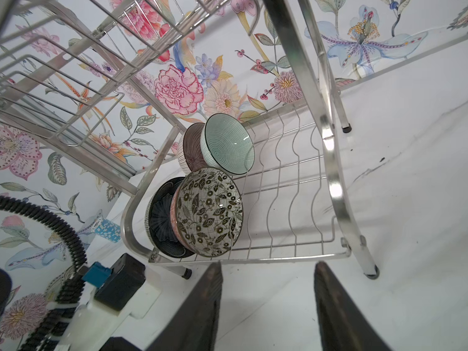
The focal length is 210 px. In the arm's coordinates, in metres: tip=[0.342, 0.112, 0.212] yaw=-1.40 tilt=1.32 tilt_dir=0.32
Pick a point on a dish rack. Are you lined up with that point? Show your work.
Dish rack: pixel (335, 185)
Going straight down, the gripper lands at: (359, 338)
Offset right in the picture ≈ 0.036 m, after correcting for the viewing angle (in raw pixels, the point is left of the landing spot)
Offset up in the picture ≈ 0.075 m
Picture right, in the arm's axes = (cos(yaw), sin(yaw)) = (cos(-1.40), sin(-1.40)) = (0.170, -0.985)
Picture up, in the arm's axes = (-sin(yaw), cos(yaw)) = (0.985, 0.170)
Move = offset right × picture right + offset up × picture up = 0.036 × (0.170, -0.985) + 0.075 × (0.985, 0.170) = (0.080, -0.023) m
Goal = tip + move = (0.342, 0.112) + (0.080, -0.023) = (0.422, 0.089) m
Length of the move = √(0.080² + (-0.023)²) = 0.083 m
Lined up (within 0.02 m)? 0.083 ≥ 0.02, so no
